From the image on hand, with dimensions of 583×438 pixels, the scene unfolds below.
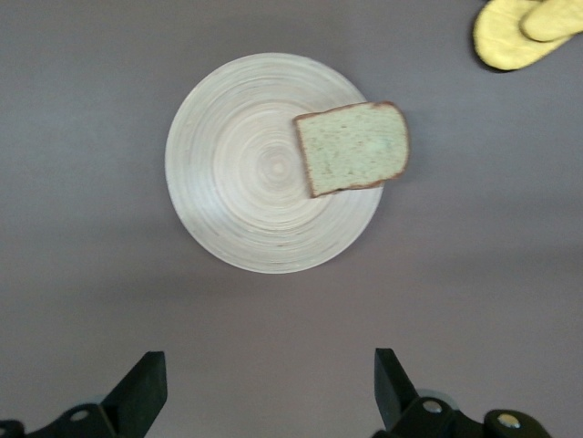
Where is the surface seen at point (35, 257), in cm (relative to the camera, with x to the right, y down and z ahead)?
(-40.5, 5.5, 54.9)

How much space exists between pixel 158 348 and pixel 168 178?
0.28 m

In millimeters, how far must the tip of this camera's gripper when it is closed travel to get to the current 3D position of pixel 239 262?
362

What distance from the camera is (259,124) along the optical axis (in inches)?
19.92

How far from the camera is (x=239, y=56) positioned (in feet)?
1.65

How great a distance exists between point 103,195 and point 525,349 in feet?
2.33

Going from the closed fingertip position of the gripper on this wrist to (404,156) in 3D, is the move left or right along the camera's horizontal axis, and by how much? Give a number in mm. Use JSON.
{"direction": "right", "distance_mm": 153}

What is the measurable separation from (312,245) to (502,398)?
414mm

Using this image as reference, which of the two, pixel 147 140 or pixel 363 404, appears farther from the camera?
pixel 363 404

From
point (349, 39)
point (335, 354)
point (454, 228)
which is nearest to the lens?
point (349, 39)

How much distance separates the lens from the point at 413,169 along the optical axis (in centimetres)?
52.4

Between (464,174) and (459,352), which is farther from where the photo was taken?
(459,352)

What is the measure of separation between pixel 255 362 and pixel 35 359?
1.195 ft

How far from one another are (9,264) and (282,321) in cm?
44.0

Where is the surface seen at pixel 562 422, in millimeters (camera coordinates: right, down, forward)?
(449, 333, 588)

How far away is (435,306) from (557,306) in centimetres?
19.2

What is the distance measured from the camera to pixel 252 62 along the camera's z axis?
1.535 feet

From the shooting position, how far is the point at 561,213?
1.733ft

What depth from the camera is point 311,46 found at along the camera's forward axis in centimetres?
50.0

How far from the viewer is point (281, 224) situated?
0.53 metres

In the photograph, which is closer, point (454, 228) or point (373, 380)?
point (454, 228)

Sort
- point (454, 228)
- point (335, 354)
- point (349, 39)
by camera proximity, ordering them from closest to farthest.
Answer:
point (349, 39) → point (454, 228) → point (335, 354)

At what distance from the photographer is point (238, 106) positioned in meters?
0.49

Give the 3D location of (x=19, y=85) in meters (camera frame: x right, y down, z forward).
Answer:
(-0.397, -0.198, 0.506)

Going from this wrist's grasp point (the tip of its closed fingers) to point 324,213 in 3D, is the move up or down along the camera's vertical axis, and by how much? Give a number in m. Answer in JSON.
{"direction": "up", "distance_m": 0.075}

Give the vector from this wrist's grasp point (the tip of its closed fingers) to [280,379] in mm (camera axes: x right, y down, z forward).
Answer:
(-13, 195, 416)

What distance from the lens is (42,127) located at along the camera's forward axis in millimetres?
516
